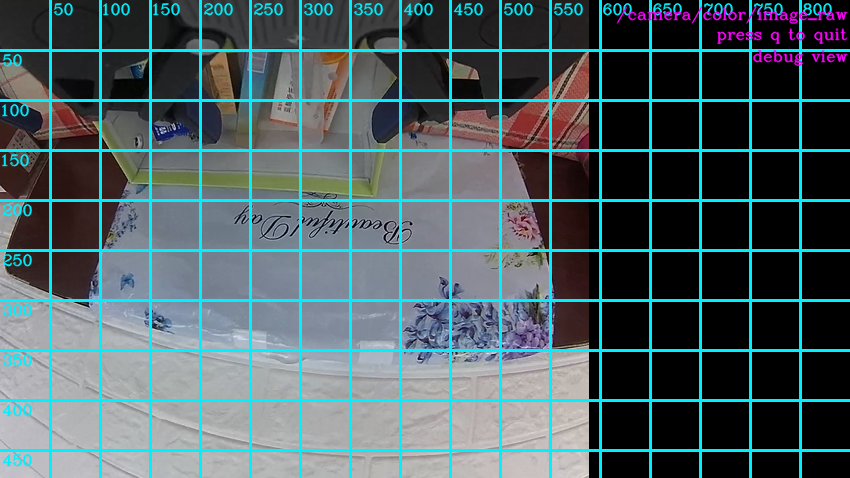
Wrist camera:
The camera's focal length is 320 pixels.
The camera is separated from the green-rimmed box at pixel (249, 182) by 328 mm.
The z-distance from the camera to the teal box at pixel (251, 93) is 278 mm.
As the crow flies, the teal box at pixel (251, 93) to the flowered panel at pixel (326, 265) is 175 mm.
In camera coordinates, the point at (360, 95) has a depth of 309 mm.
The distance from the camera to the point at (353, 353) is 256 mm.
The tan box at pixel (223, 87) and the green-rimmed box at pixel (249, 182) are 103 mm apart.
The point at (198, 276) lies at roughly 293 mm from the camera.
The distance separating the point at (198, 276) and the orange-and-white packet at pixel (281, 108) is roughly 189 mm.
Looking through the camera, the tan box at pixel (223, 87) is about 282 mm away.
